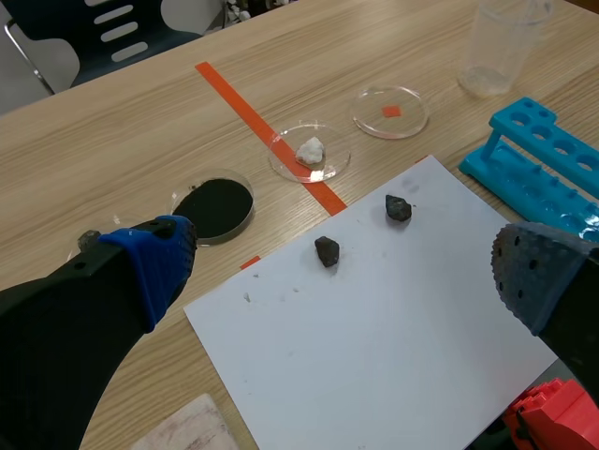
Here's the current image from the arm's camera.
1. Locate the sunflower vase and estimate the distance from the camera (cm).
I can't tell, because I don't see any sunflower vase.
2. Distance from the spot at (76, 214) to the white paper sheet at (374, 356)?
Roughly 32.8cm.
